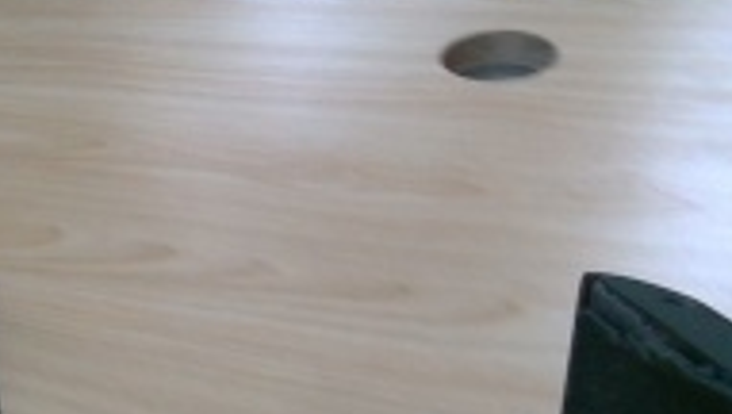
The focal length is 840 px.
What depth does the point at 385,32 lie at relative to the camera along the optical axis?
42.1 centimetres

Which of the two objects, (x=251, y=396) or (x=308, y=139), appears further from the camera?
(x=308, y=139)

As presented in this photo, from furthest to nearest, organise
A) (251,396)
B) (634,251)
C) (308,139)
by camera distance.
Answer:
(308,139) > (634,251) > (251,396)

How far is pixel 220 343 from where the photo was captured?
25.2cm

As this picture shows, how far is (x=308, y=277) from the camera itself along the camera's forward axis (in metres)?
0.275

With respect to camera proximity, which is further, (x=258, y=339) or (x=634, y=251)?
(x=634, y=251)

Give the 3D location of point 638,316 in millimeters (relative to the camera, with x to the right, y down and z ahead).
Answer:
(28, 12, 92)

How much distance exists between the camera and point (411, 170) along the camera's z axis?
32.3 centimetres

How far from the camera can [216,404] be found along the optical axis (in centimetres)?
23.2

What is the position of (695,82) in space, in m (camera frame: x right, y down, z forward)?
(0.126, -0.048, 0.360)

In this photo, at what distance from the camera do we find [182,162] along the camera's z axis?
33.8 centimetres

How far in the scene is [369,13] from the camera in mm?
443

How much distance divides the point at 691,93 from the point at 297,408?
0.212 m

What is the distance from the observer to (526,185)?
1.016 ft

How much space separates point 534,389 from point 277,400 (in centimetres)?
7.0

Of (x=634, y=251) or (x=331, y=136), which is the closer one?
(x=634, y=251)

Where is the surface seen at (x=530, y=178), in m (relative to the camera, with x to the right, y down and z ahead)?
(0.057, -0.010, 0.314)

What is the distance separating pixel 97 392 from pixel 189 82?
198mm

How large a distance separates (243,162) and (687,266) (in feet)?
0.532

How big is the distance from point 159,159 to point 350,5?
158 millimetres

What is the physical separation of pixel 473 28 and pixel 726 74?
0.109m

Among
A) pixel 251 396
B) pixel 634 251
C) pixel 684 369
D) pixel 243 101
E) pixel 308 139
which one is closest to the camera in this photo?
pixel 684 369

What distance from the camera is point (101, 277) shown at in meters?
0.281
